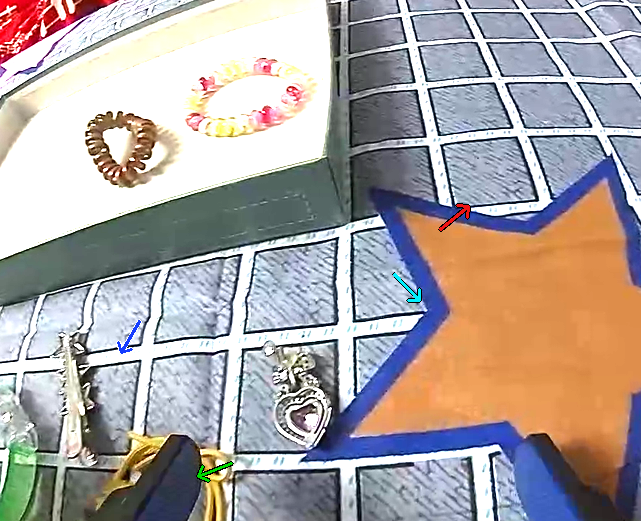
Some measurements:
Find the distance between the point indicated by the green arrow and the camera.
roughly 10.5 cm
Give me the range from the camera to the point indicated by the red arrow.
roughly 17.3 cm
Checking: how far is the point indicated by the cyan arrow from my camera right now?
roughly 15.6 cm
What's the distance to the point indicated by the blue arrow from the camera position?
roughly 17.6 cm
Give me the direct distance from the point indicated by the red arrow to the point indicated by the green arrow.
roughly 13.2 cm
